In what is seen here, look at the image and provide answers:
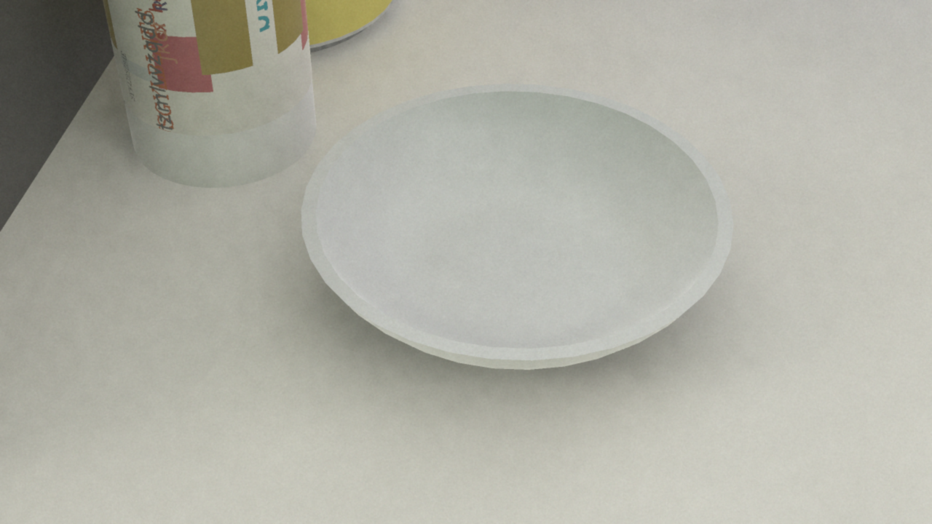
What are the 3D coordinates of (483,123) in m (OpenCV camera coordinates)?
(0.004, -0.032, 0.304)

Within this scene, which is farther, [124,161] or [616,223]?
[124,161]

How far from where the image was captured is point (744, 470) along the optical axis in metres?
0.247

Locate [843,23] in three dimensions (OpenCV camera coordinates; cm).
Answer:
(10.2, -6.5, 36.2)

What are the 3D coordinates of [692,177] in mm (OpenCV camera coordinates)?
(48, -18, 283)

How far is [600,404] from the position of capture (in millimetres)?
259

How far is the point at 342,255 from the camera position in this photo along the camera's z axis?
272mm

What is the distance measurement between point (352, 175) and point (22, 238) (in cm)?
7.5

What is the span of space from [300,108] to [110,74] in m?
0.064

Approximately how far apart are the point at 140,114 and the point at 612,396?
125 mm

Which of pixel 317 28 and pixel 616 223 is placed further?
pixel 317 28

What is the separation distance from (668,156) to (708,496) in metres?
0.081

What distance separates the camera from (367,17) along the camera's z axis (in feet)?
1.151

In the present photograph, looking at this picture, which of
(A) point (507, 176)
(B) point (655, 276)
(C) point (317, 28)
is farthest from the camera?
(C) point (317, 28)

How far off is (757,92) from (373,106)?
0.097 meters

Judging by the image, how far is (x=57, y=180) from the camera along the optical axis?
311 mm

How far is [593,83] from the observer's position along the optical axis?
34.0 cm

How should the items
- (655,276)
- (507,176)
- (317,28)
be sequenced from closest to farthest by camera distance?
(655,276) → (507,176) → (317,28)

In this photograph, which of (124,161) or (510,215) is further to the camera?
(124,161)

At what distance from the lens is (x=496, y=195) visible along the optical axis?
0.984 ft

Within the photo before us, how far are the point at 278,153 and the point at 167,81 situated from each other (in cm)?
3.2

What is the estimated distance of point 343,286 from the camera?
254 mm

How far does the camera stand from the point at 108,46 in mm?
346
